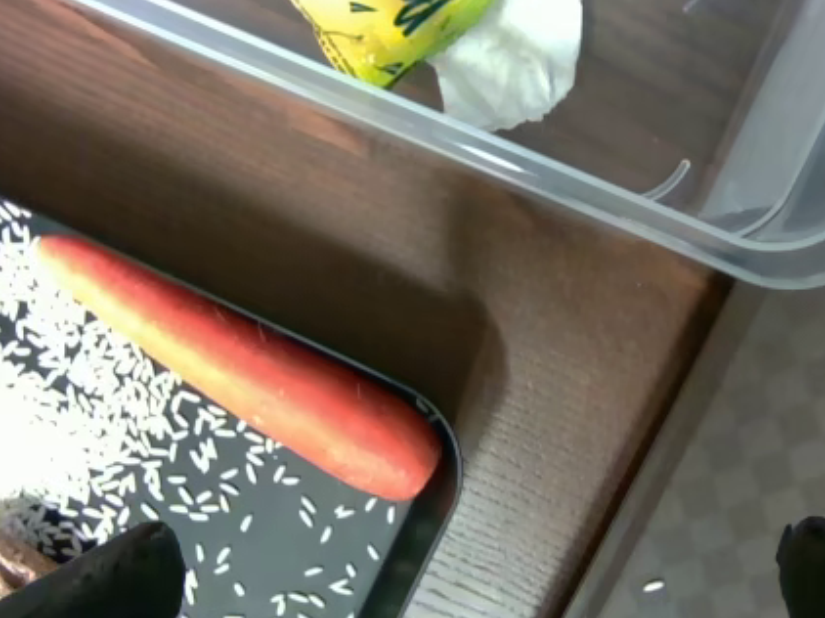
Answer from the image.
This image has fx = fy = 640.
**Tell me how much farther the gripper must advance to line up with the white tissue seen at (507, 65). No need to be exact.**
12 cm.

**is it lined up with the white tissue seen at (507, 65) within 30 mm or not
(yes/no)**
No.

